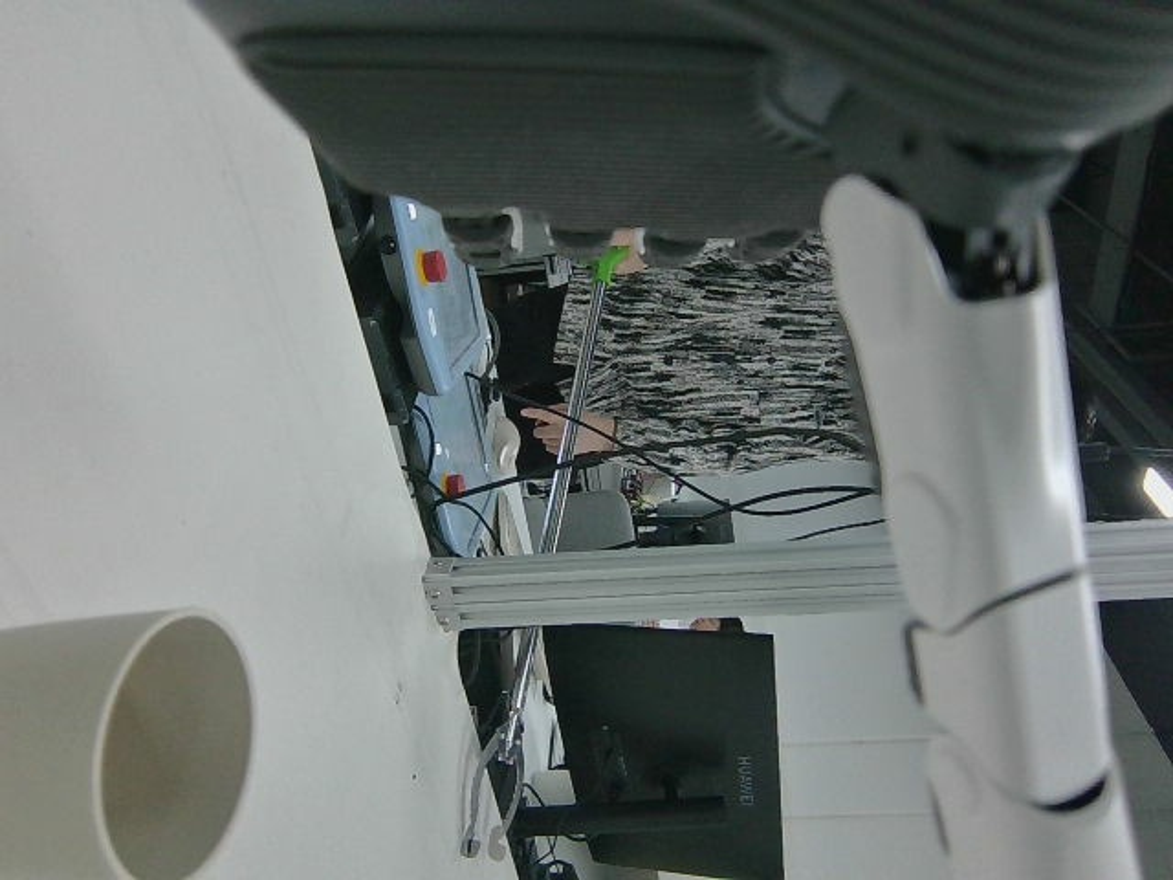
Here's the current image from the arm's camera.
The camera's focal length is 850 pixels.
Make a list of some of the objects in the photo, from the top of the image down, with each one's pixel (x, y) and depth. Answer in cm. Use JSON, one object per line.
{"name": "red emergency stop button", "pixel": [433, 264], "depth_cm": 71.3}
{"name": "metal rod", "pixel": [1133, 560], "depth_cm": 63.9}

